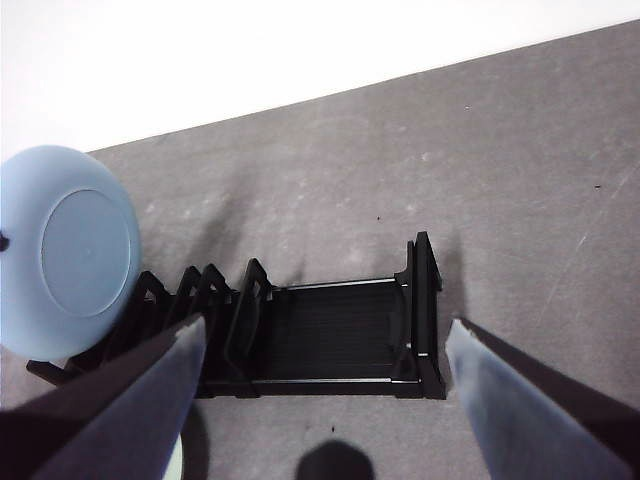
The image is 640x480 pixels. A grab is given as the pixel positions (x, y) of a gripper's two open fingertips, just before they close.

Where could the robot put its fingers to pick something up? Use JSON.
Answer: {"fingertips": [[293, 417], [301, 355]]}

